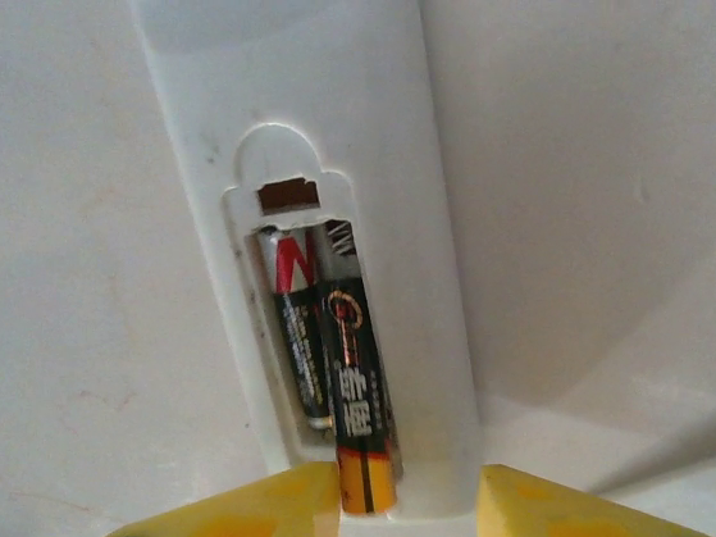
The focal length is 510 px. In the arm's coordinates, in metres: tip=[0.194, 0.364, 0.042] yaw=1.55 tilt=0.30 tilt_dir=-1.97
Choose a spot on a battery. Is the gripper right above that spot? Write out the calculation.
Battery: pixel (290, 253)
Where the gripper would land: (421, 459)
Gap right in the image ≈ -0.026 m
Gap up in the image ≈ 0.040 m
Image right, in the arm's axes = (cos(yaw), sin(yaw)) = (cos(1.55), sin(1.55)) = (0.021, 1.000)
Image up, in the arm's axes = (-sin(yaw), cos(yaw)) = (-1.000, 0.021)
Move = gap right · image right + gap up · image up = -0.026 · (0.021, 1.000) + 0.040 · (-1.000, 0.021) = (-0.041, -0.025) m
Goal = tip + move = (0.194, 0.364) + (-0.041, -0.025) = (0.153, 0.339) m
Distance to move = √((-0.041)² + (-0.025)²) = 0.048 m
Lined up (within 0.02 m)? 0.048 ≥ 0.02, so no
